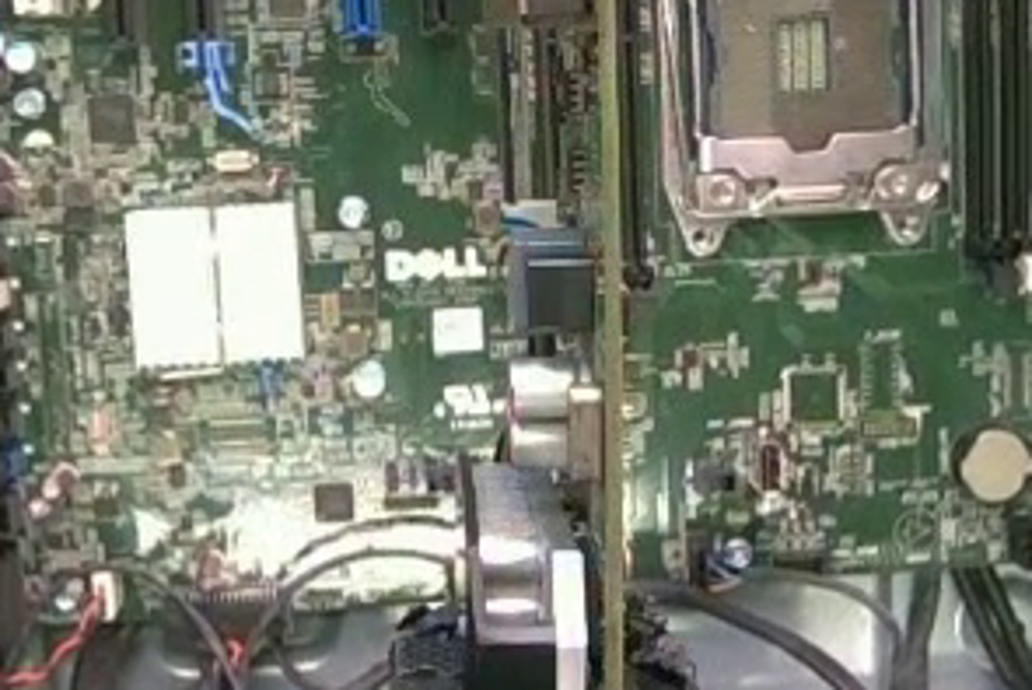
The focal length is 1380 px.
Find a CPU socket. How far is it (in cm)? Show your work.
Location: (802, 26)
Edges: (663, 60), (939, 50)
Apparent span = √((939 − 663)² + (60 − 50)²) = 276 px
Actual span ≈ 7.4 cm
Depth = focal length × actual span ÷ apparent span = 1380 × 7.4 ÷ 276 = 37.0 cm
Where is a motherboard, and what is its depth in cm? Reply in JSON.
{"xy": [281, 176], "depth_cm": 36.2}
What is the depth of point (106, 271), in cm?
36.3
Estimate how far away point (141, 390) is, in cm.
36.7
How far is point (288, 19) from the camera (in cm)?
35.9
